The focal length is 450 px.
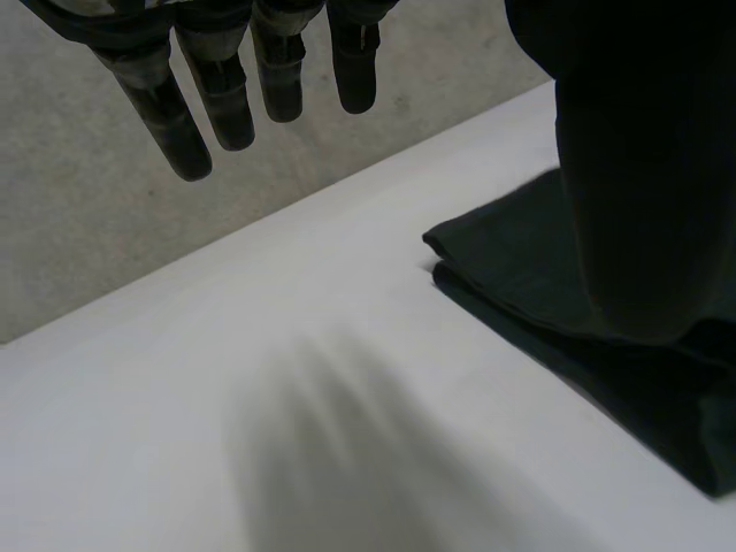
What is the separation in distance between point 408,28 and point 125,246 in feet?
1.823

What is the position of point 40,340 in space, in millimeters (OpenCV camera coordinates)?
(-421, 79, 574)

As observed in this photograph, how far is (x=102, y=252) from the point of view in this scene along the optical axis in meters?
0.630

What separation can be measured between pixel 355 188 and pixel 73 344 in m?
0.425

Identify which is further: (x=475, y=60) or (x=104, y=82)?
(x=475, y=60)

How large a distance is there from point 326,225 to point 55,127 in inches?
14.35

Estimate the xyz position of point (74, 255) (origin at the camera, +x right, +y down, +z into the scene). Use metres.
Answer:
(-0.406, -0.033, 0.616)

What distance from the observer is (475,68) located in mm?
801

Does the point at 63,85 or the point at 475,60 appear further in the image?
the point at 475,60

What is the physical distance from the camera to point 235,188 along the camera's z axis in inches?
26.91

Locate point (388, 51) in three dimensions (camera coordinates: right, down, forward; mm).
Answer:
(31, -370, 725)

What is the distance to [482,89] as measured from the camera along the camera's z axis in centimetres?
81.9

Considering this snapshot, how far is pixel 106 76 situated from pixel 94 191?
0.149 meters

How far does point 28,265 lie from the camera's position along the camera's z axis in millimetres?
596

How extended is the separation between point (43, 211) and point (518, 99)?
0.782 meters

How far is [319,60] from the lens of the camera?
0.684m

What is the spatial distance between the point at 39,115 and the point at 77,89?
0.185 ft

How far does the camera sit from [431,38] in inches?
29.58

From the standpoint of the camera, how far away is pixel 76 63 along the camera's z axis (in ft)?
1.838

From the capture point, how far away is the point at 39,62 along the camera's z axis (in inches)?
21.45
